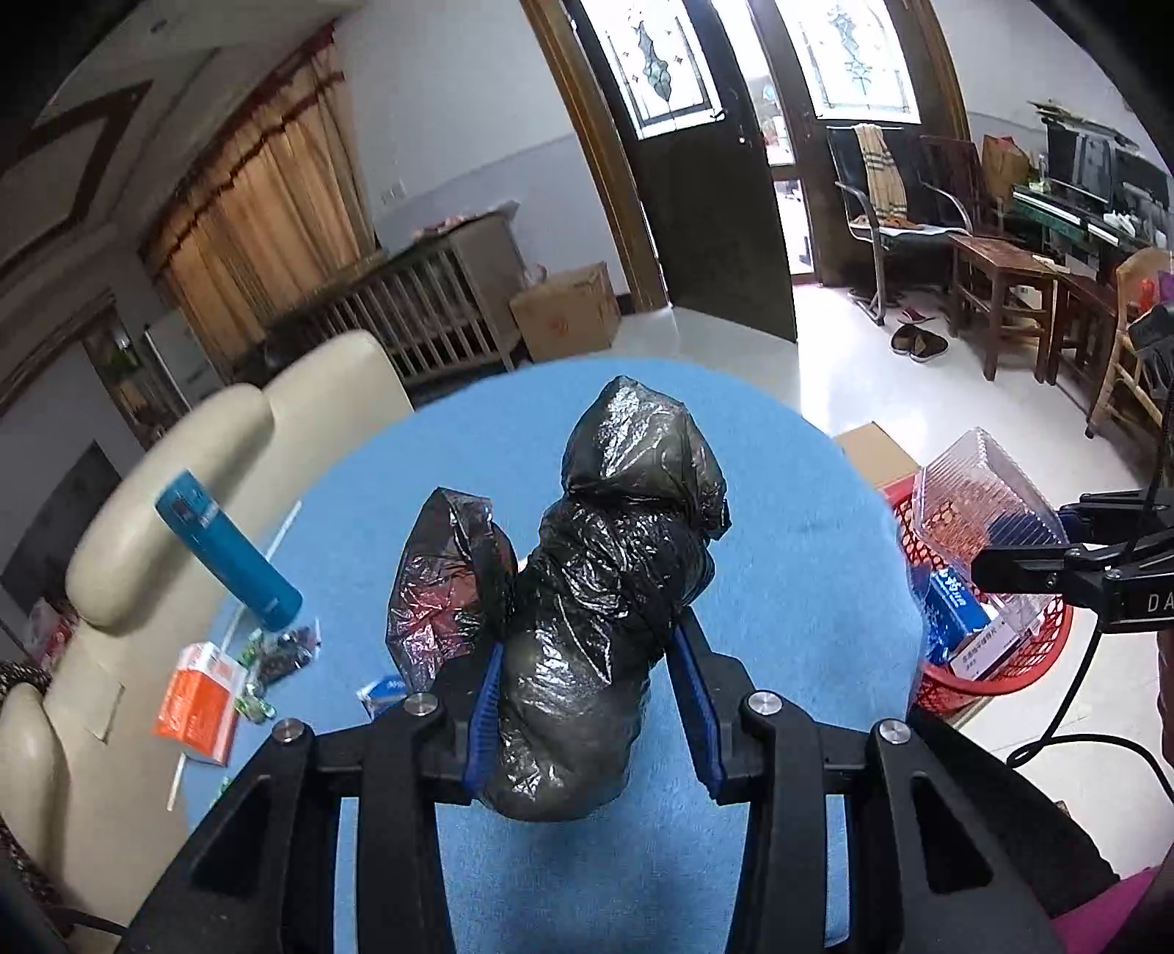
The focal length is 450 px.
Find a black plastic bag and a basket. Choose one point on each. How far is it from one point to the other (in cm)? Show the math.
Black plastic bag: at (621, 555), depth ≈ 10.3 cm
Basket: at (943, 693), depth ≈ 24.0 cm
Difference in the image plane ≈ 29.7 cm
Depth difference = 24.0 − 10.3 = 13.7 cm
Total distance = √(difference in the image plane² + depth difference²) = √(29.7² + 13.7²) = 32.7 cm
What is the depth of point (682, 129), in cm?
144.4
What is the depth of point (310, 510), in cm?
68.7
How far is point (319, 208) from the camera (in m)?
2.181
